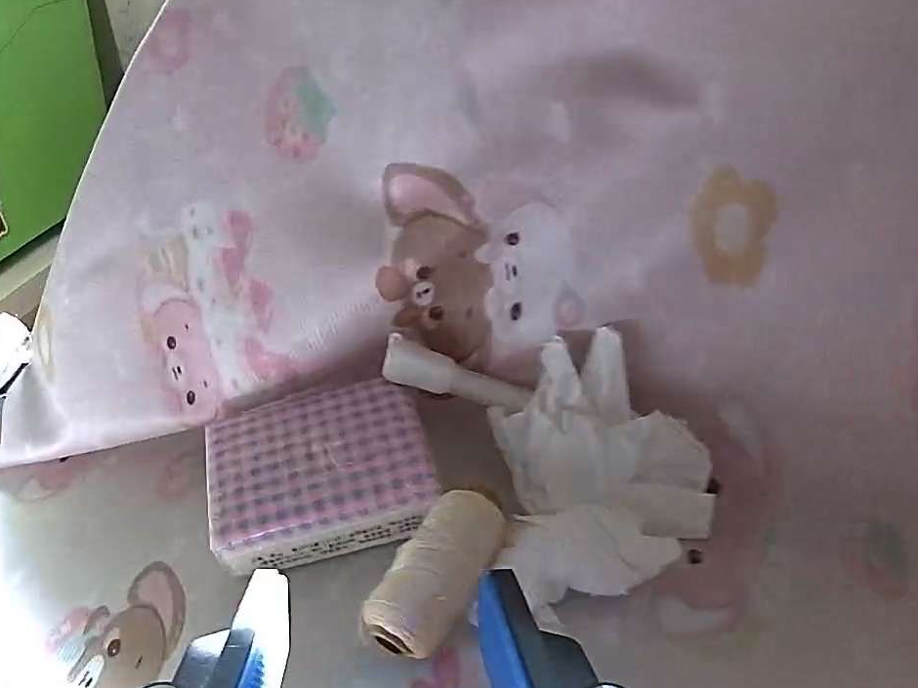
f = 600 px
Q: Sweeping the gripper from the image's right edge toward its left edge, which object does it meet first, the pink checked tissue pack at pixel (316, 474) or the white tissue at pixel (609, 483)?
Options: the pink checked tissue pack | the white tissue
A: the white tissue
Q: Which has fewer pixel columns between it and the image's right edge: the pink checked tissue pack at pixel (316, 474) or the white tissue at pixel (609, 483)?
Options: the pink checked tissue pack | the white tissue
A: the white tissue
